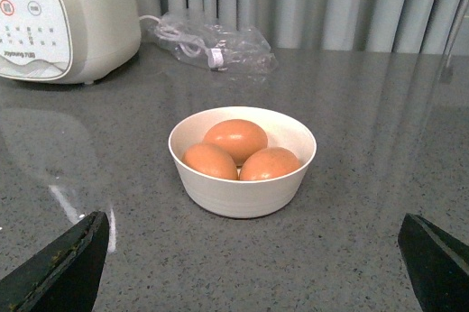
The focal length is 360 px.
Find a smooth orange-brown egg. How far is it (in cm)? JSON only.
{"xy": [269, 163], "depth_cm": 26.6}
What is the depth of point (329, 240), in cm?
25.8
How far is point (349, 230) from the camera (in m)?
0.27
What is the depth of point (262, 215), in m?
0.27
